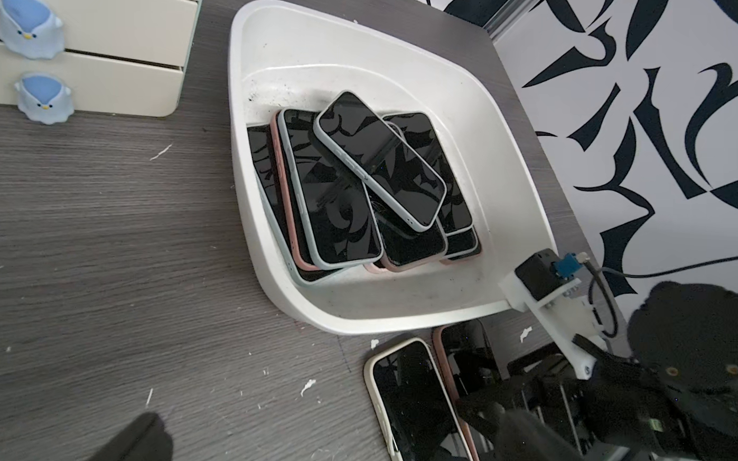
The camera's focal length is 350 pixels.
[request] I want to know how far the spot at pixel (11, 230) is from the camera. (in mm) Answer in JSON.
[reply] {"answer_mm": 195}
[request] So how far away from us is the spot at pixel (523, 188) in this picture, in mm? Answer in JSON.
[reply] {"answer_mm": 443}
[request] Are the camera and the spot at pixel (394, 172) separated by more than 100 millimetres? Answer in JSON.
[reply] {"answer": true}
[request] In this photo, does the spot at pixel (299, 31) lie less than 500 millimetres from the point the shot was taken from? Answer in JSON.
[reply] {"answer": true}
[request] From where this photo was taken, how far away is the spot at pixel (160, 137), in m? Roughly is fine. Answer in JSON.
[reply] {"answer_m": 0.28}
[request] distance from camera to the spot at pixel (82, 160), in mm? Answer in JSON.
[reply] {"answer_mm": 234}
